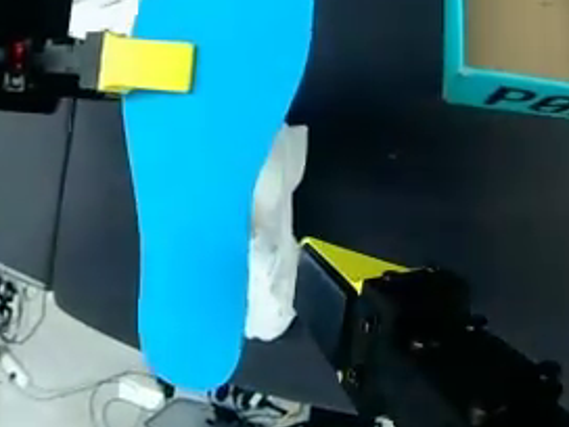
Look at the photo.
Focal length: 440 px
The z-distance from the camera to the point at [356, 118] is 56cm.
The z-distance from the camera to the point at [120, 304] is 67cm.
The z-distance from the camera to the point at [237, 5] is 17cm.
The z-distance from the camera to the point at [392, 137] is 55cm.
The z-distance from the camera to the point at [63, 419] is 171cm.
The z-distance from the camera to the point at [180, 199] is 20cm.
